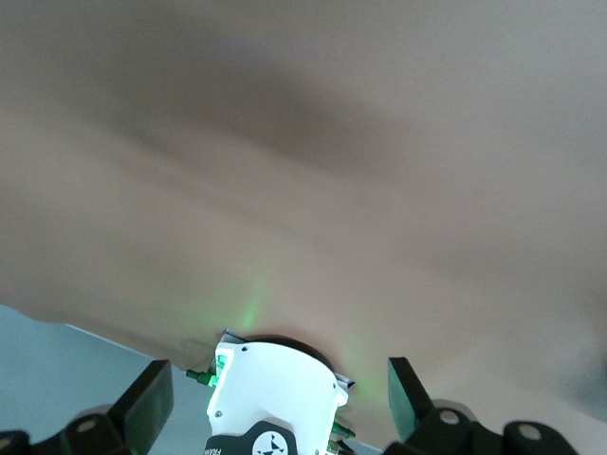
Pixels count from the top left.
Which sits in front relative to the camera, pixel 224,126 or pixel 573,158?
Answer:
pixel 573,158
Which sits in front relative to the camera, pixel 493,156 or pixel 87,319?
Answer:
pixel 493,156
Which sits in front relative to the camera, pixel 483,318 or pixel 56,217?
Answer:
pixel 483,318
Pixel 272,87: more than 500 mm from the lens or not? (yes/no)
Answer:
No.
